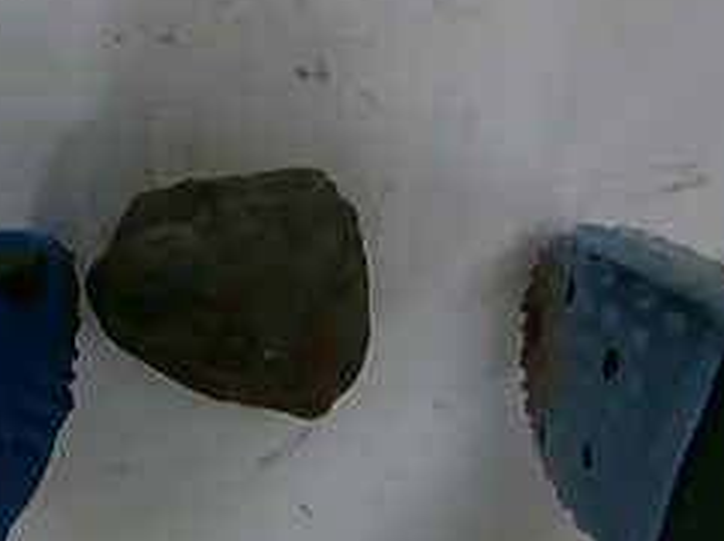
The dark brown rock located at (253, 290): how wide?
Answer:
Approximately 2.5 centimeters
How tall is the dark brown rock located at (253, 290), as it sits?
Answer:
Approximately 1.9 centimeters
